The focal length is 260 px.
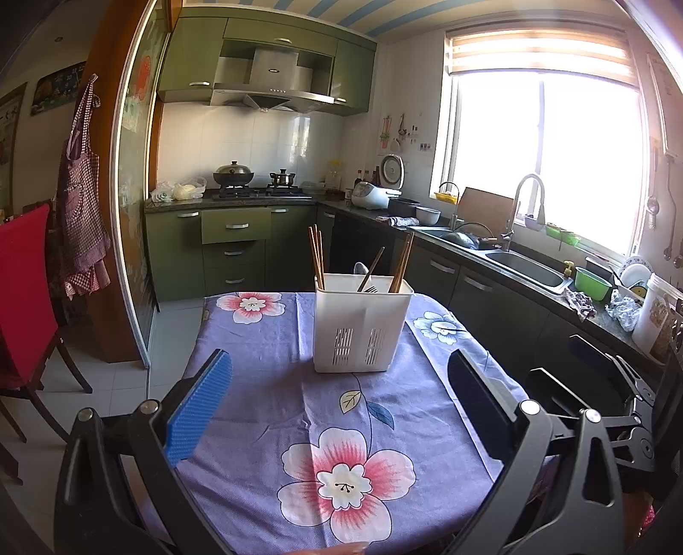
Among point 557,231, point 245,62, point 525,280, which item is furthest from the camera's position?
point 245,62

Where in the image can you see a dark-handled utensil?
[371, 269]

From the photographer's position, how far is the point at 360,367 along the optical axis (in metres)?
0.429

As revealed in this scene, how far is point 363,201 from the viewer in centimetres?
169.2

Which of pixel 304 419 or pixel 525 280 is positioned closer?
pixel 304 419

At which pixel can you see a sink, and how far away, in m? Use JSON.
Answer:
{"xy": [524, 267], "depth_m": 1.051}

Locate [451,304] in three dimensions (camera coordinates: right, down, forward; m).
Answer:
(0.462, 0.103, 1.008)

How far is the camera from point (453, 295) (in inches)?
39.18

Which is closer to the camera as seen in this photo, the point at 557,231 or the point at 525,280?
the point at 525,280

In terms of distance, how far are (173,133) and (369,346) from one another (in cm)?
226.4

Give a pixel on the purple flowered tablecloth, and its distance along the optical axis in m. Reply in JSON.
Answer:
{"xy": [299, 409], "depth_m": 0.343}

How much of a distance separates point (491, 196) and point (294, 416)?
1.535 m

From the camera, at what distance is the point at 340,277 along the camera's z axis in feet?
1.369

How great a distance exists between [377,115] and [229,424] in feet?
7.852

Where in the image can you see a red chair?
(26, 307)

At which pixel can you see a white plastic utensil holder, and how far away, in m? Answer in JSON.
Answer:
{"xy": [360, 326], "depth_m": 0.389}

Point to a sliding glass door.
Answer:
(136,204)

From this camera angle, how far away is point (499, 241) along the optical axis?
1.142 meters

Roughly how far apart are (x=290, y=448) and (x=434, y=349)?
1.166ft

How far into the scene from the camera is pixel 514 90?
1.049 metres

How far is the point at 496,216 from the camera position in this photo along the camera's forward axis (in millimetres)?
1260

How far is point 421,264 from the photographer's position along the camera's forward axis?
1134 millimetres

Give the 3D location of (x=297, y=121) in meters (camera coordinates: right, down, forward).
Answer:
(-0.390, -1.466, 2.110)
